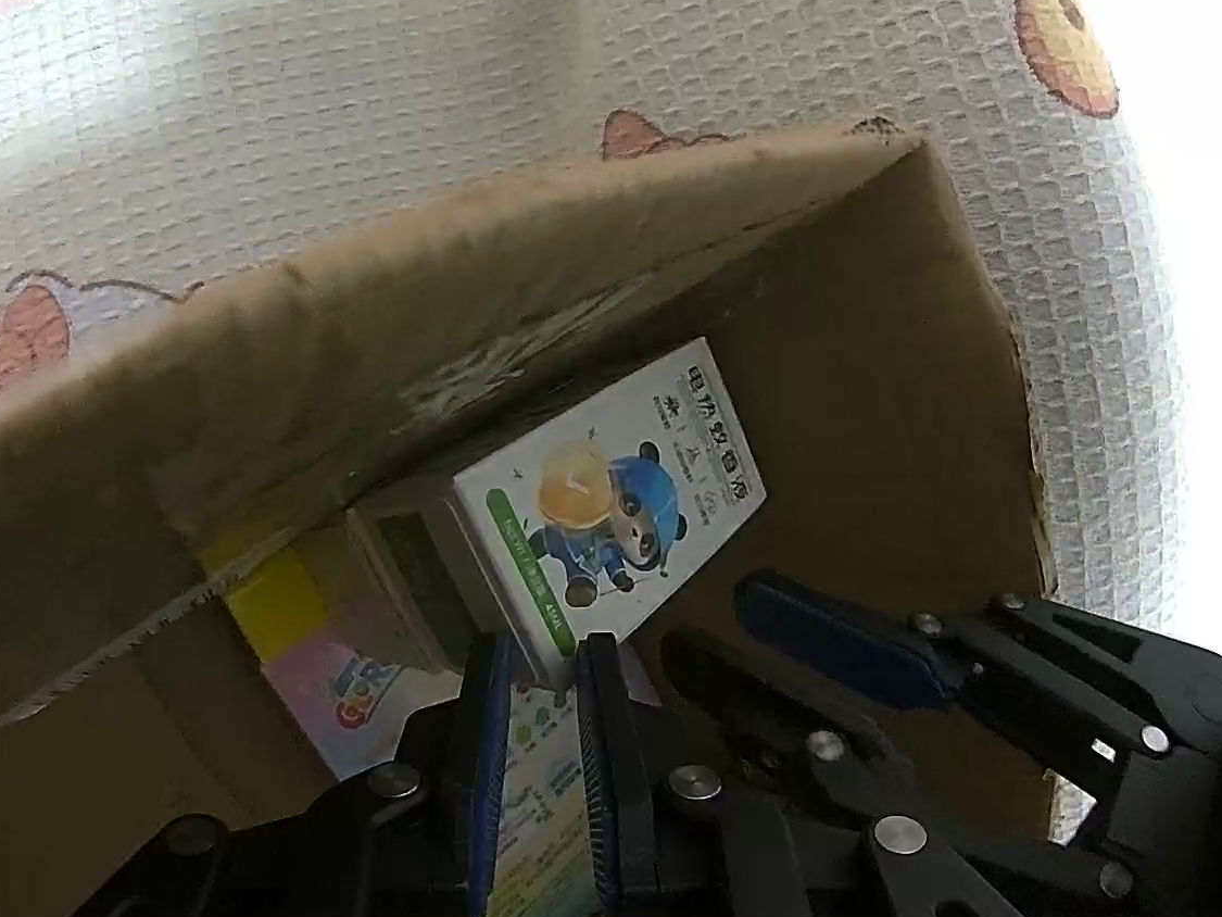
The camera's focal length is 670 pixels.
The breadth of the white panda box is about 45 mm.
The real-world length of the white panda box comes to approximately 92 mm.
